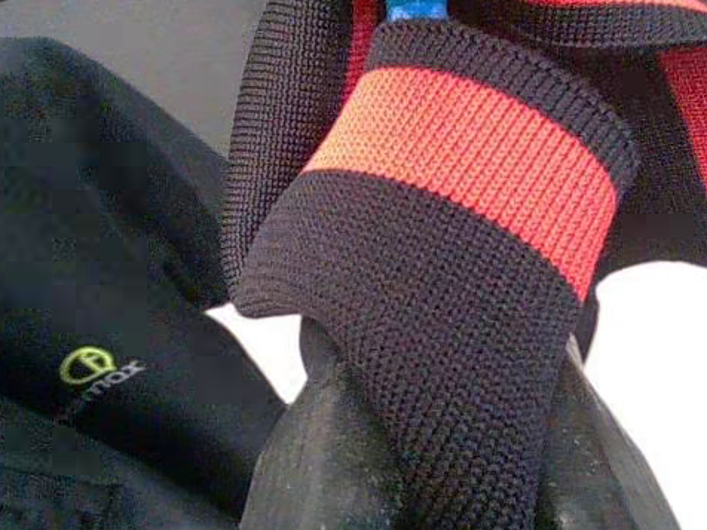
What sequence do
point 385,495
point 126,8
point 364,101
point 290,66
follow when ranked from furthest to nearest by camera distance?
point 126,8 > point 290,66 > point 364,101 > point 385,495

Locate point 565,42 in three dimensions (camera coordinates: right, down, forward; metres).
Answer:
(0.029, -0.031, 0.081)

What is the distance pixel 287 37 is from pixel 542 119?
0.05 metres

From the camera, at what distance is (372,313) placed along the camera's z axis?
64mm

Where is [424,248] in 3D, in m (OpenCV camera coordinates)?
(0.008, -0.002, 0.065)

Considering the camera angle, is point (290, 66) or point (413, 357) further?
point (290, 66)

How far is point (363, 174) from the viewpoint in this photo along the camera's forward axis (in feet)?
0.24

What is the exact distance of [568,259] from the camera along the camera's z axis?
66 millimetres

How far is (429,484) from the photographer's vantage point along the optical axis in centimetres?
5.7

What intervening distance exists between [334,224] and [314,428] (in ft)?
0.08

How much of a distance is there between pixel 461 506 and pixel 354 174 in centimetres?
3.9

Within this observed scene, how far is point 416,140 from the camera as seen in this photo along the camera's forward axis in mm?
70

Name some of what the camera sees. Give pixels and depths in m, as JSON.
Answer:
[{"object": "striped collar", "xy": [465, 210], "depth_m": 0.066}]

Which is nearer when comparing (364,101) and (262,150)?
(364,101)

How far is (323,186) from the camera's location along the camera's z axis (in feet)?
0.25

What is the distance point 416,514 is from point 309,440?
0.042ft

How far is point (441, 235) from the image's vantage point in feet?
0.21

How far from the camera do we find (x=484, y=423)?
0.185 ft
